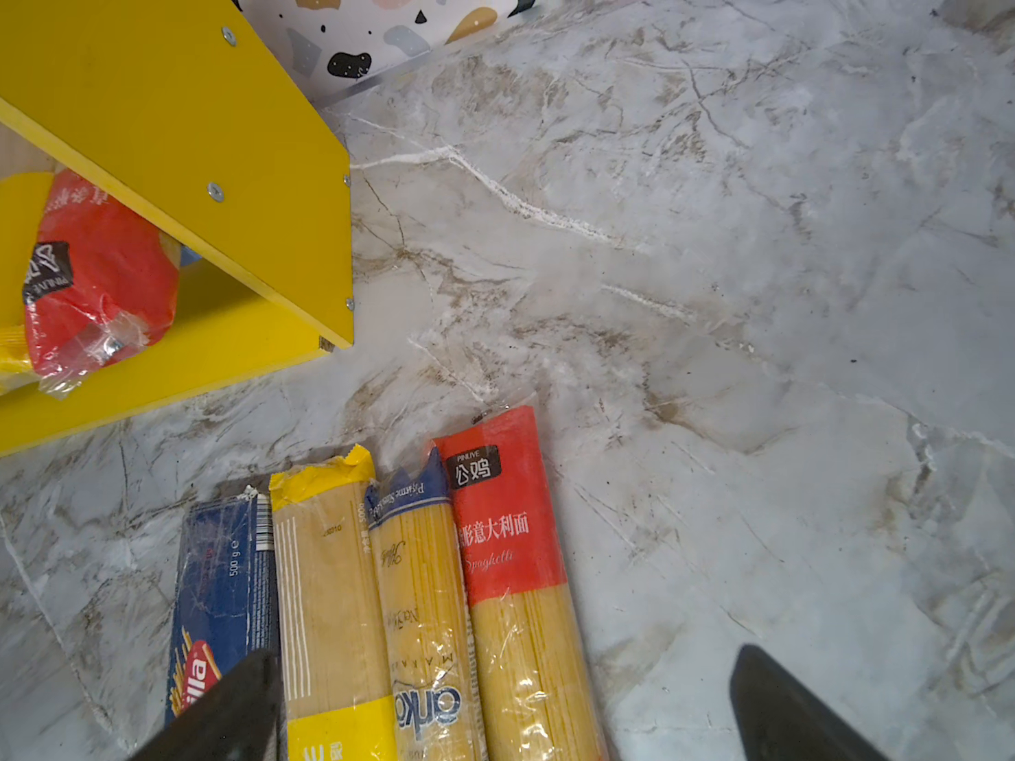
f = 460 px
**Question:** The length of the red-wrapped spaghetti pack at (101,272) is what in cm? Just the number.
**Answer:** 9.5

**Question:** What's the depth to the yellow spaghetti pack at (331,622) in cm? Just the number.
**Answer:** 30.5

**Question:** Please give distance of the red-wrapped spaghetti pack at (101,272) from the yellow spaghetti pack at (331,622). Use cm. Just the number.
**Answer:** 22.5

